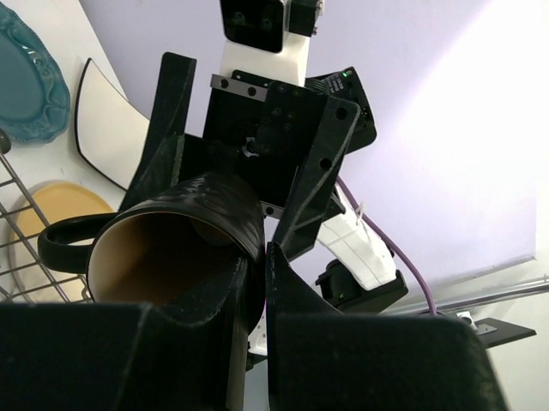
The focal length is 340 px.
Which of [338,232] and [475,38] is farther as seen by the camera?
[475,38]

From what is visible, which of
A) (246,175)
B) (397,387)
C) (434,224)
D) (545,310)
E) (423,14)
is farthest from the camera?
(545,310)

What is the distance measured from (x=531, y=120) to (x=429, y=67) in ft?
0.916

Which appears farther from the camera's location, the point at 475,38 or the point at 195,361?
the point at 475,38

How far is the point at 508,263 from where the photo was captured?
93.5cm

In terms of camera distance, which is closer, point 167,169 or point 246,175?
point 167,169

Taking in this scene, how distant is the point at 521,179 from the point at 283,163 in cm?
85.3

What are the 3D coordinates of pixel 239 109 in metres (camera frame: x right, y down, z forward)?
(-0.024, -0.070, 0.239)

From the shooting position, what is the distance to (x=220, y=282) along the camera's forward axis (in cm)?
9.6

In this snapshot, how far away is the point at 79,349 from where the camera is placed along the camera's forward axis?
0.031 metres

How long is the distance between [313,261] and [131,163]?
54.6cm

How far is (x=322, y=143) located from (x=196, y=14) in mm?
645

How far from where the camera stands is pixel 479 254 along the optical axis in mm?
925

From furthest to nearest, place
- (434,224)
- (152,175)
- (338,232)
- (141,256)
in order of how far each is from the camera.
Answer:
(434,224) > (338,232) > (152,175) > (141,256)

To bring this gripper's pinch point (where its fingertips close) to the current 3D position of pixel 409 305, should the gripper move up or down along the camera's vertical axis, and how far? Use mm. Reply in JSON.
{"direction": "down", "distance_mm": 267}

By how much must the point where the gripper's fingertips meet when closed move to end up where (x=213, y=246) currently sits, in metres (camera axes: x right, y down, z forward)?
(-0.029, 0.005, 0.047)

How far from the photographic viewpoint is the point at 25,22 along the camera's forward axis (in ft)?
1.659

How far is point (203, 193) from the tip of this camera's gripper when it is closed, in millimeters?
34

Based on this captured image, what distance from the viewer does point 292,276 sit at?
0.332 feet

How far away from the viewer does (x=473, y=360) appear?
0.032 metres

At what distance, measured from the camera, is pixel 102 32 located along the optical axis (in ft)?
2.356

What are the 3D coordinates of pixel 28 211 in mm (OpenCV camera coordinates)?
(-304, 4, 412)

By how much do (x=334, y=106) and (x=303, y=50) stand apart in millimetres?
52

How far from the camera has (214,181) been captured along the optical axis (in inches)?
6.58

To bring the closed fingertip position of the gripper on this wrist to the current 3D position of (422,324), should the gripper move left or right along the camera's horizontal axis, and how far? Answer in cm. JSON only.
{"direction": "right", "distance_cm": 2.1}

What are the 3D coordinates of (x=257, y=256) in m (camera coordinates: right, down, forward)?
(-0.006, 0.018, 0.123)

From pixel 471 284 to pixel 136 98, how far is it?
3.382 feet
